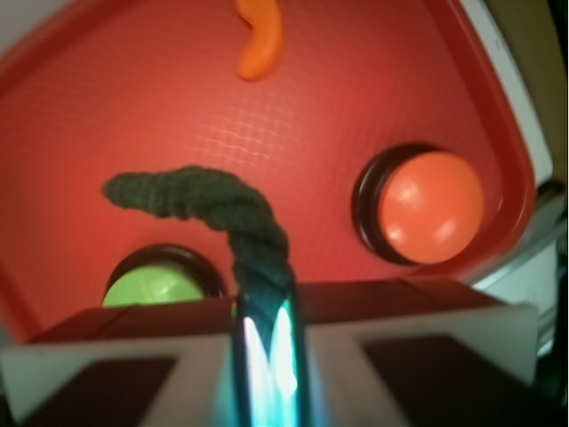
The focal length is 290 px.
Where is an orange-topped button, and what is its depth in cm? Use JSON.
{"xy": [431, 199], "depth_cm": 18.6}
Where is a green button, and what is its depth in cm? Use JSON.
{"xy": [148, 285], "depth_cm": 18.3}
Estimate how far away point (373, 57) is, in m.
0.21
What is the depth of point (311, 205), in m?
0.22
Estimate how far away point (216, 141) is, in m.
0.21
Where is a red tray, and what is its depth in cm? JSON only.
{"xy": [121, 86], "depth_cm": 20.3}
